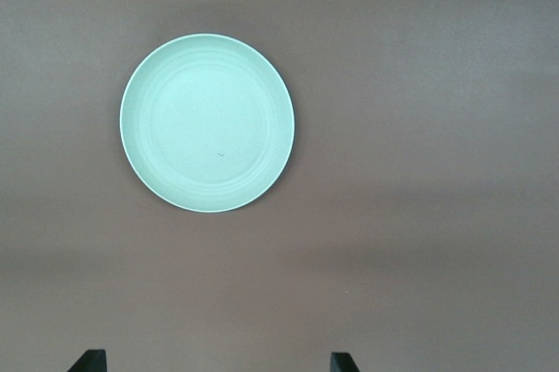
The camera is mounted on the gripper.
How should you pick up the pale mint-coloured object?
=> Grip the rim gently and keep it level.
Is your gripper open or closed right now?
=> My gripper is open, with its two fingertips far apart.
Edge to edge, how wide is the green plate seen at column 206, row 123?
=> About 22.6 cm.
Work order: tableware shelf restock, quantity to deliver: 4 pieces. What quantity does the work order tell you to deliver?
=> The work order says to deliver 4 pieces.
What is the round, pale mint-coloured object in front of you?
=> It is a plate.
